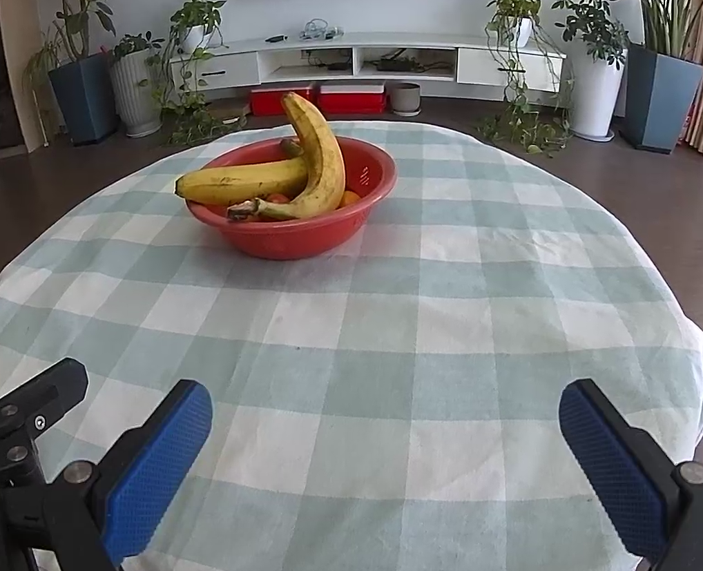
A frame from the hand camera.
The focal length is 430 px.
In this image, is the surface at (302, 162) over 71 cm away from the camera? no
